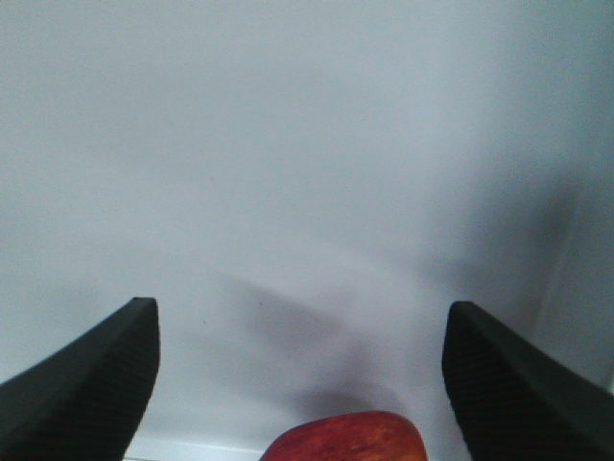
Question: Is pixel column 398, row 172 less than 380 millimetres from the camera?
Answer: yes

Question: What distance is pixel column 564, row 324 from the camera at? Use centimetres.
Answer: 19

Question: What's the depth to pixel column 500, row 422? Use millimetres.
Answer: 91

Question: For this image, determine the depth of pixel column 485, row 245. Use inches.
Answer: 7

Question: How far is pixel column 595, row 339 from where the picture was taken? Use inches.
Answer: 7

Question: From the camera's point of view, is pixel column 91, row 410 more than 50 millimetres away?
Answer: yes

